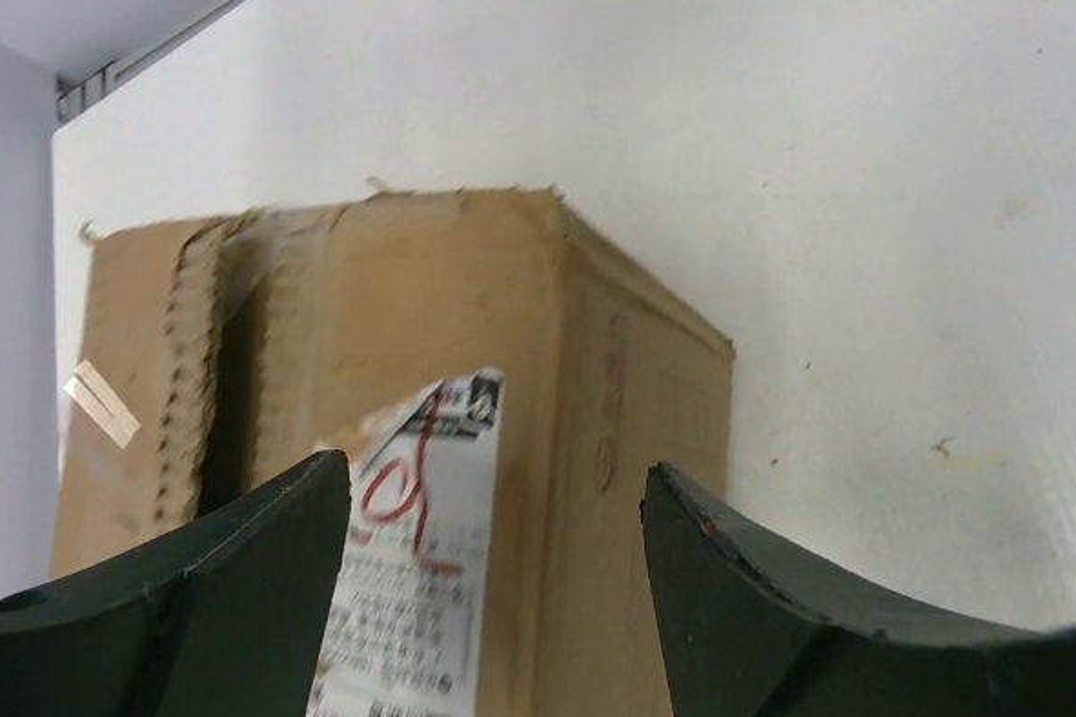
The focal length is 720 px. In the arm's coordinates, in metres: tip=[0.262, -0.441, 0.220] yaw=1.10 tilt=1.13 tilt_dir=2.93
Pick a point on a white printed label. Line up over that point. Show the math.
White printed label: at (416, 625)
Spot straight below the gripper: (516, 478)
Offset right in the image ≈ -0.027 m
Offset up in the image ≈ -0.033 m
Image right, in the arm's axes = (cos(yaw), sin(yaw)) = (cos(1.10), sin(1.10)) = (0.454, 0.891)
Image up, in the arm's axes = (-sin(yaw), cos(yaw)) = (-0.891, 0.454)
Move = offset right × image right + offset up × image up = -0.027 × (0.454, 0.891) + (-0.033) × (-0.891, 0.454) = (0.017, -0.039) m
Goal = tip + move = (0.262, -0.441) + (0.017, -0.039) = (0.279, -0.480) m
Length of the move = √(0.017² + (-0.039)²) = 0.043 m
Already lined up (within 0.02 m)? 0.043 ≥ 0.02, so no
